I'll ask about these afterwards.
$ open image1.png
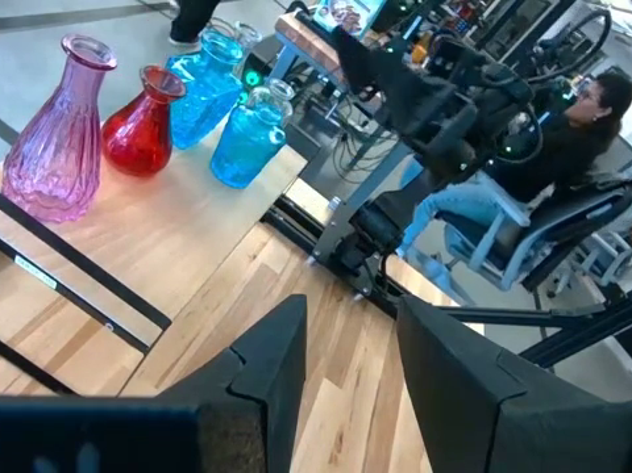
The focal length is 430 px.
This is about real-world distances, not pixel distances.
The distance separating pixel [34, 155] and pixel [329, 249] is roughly 0.515m.
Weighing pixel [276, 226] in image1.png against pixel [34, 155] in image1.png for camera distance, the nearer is pixel [34, 155] in image1.png.
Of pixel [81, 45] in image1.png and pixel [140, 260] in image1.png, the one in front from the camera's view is pixel [81, 45] in image1.png.
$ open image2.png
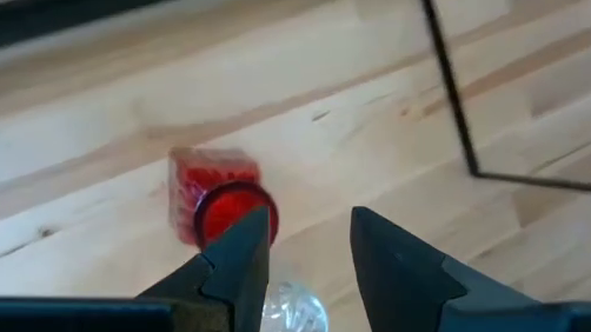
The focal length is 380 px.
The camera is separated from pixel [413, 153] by 0.317m.
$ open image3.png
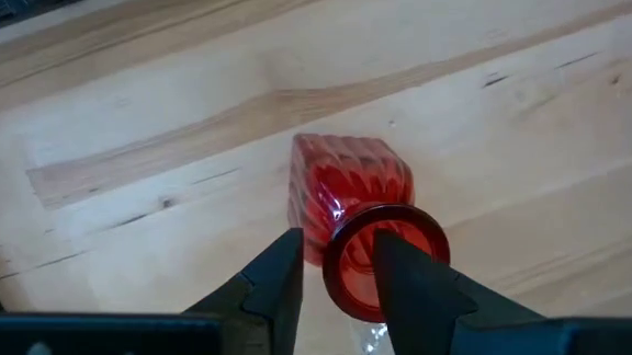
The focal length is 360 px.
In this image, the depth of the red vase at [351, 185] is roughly 0.122m.
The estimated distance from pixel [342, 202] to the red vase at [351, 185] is 0.008m.
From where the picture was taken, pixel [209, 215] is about 0.204m away.
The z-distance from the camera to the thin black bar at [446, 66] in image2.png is 0.321m.
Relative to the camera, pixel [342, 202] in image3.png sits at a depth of 0.118m.
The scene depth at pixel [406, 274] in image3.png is 0.079m.
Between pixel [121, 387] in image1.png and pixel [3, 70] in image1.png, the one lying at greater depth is pixel [3, 70] in image1.png.
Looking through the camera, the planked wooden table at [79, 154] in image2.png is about 0.235m away.
